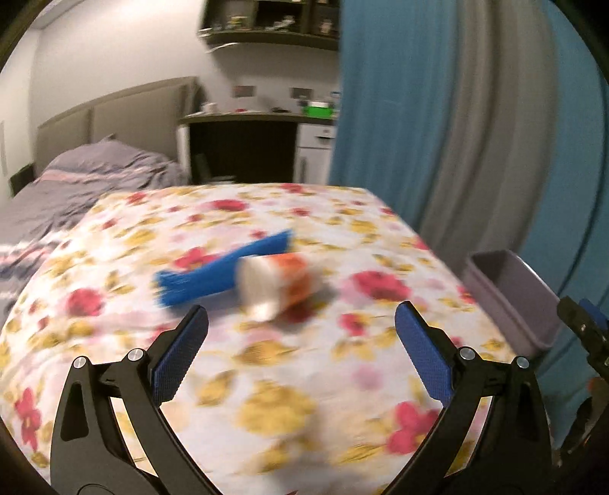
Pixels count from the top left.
Input: So how long's the cup located at (273, 282)? No need to be exact.
Output: It comes to about 97 millimeters.
Input: Edge to edge, how wide is the cup located at (273, 282)? No need to be exact.
Output: Around 58 millimeters, I'd say.
Input: Can you tell how far the cup located at (273, 282) is from the camera? No need to be exact.
Output: It's 215 millimeters away.
Input: Is the flowered bedspread located at (316, 399) farther from the camera than the headboard located at (142, 115), or is it the other way around?
Output: The headboard lies farther out.
